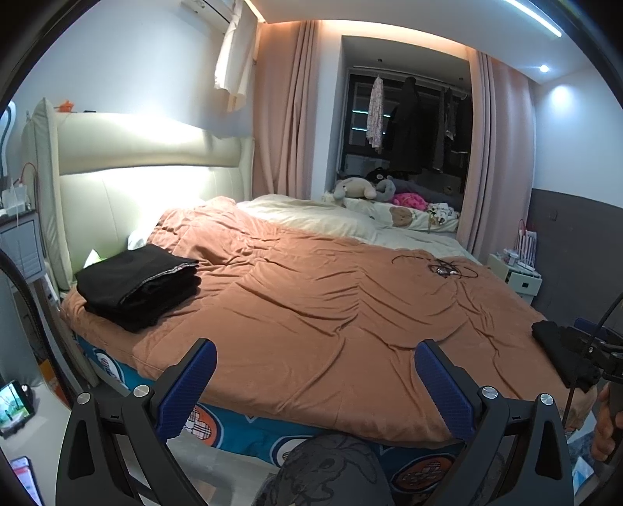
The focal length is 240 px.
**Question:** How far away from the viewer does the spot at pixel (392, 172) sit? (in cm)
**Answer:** 220.6

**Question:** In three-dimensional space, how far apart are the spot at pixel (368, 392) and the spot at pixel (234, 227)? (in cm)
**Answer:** 90.9

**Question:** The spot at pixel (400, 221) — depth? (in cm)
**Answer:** 180.4

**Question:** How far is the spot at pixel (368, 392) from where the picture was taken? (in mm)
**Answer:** 368

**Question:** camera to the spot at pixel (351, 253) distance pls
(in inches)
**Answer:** 41.3

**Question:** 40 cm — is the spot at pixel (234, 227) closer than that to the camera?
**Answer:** No

